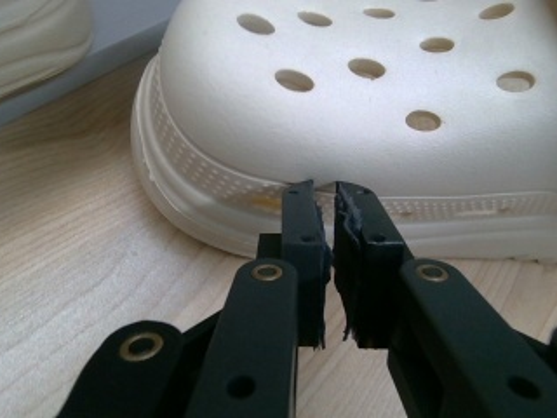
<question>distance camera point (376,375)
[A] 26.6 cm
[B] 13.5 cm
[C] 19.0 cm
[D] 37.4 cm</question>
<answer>[B]</answer>
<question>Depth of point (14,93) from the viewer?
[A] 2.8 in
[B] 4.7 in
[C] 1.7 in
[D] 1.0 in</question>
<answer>[B]</answer>
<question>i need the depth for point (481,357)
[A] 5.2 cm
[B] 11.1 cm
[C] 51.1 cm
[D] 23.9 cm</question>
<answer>[A]</answer>
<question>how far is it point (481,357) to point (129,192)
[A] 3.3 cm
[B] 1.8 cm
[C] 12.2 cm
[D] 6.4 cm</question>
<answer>[C]</answer>
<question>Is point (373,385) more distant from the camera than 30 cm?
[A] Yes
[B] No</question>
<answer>[B]</answer>
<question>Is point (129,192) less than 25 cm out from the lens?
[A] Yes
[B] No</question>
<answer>[A]</answer>
